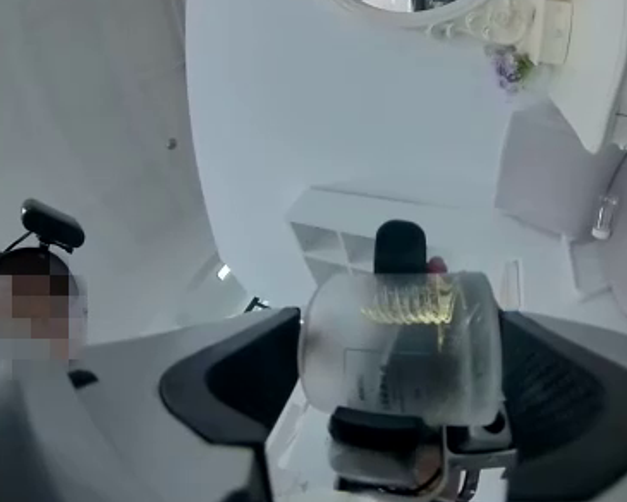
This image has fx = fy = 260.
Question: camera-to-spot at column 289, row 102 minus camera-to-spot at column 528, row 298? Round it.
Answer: Estimated 38 centimeters.

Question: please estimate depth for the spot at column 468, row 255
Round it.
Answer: Somewhere near 97 centimeters.

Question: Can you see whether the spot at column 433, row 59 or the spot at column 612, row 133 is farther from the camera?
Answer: The spot at column 433, row 59.

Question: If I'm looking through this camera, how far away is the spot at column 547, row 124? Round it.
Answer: That's 54 centimeters.

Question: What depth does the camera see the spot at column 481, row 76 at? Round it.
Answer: Its depth is about 60 centimeters.

